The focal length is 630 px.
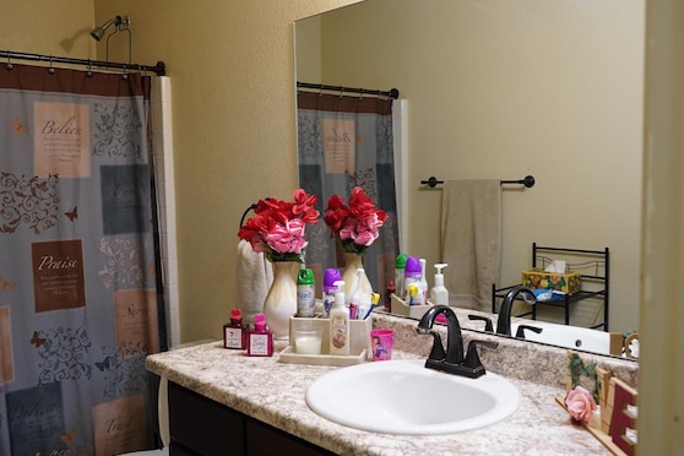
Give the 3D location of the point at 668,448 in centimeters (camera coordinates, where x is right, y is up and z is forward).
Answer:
(29, -19, 55)

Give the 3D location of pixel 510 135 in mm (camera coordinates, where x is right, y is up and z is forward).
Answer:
(411, 225, 1540)

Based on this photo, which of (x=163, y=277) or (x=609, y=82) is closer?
(x=609, y=82)

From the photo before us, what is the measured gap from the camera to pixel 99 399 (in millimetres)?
2438

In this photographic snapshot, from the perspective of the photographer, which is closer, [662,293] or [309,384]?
[662,293]

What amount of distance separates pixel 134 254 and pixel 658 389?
2.24 m

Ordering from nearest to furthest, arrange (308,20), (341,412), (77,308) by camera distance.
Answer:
1. (341,412)
2. (308,20)
3. (77,308)

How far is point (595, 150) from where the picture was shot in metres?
1.39

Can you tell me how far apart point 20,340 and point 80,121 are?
826mm

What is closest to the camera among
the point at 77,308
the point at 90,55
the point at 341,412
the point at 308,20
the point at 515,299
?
the point at 341,412

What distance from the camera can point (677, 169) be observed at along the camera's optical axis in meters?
0.55

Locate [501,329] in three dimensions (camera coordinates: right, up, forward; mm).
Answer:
(394, -249, 1554)

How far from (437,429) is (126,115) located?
1.89 m

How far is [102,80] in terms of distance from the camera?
2.43 meters

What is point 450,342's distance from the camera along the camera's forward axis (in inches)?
59.0

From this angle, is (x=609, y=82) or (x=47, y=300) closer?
(x=609, y=82)

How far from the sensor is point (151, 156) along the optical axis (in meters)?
2.62

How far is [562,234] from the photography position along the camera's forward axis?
147 cm

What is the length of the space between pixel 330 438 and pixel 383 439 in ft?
0.33

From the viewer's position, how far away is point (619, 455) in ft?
3.40

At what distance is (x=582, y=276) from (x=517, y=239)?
0.19 metres

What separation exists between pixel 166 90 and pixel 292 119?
77 centimetres

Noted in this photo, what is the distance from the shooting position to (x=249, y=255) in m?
1.99
